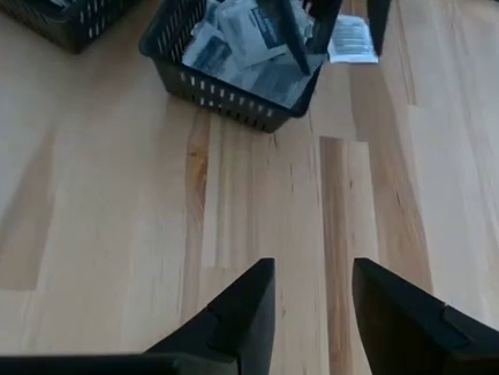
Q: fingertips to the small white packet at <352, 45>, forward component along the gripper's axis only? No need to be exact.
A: The small white packet at <352, 45> is 29 cm ahead.
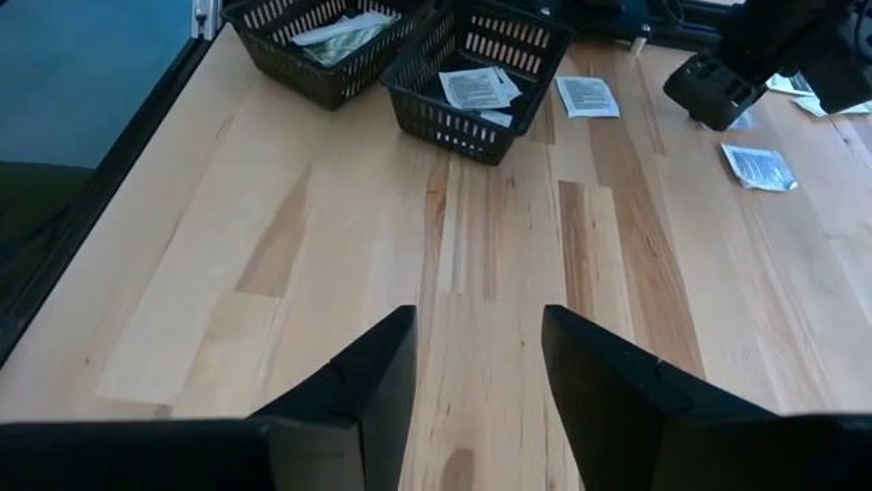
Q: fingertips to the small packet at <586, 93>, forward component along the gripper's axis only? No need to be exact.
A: The small packet at <586, 93> is 35 cm ahead.
